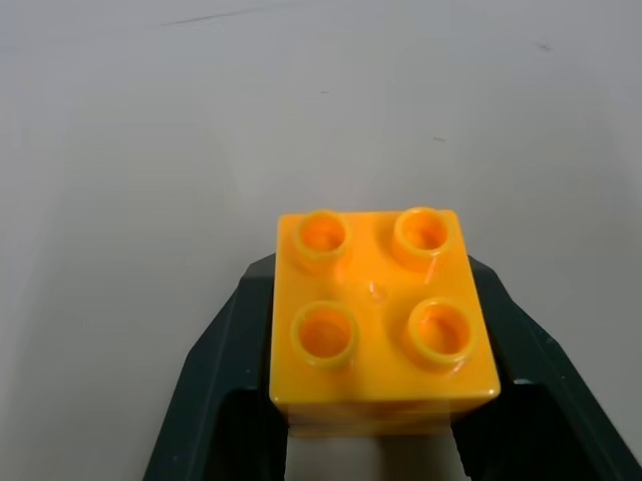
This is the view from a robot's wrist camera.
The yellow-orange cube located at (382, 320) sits 64 millimeters from the camera.
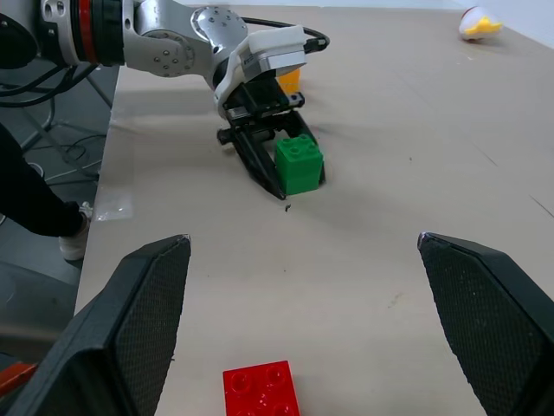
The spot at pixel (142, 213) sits 276 millimeters from the camera.
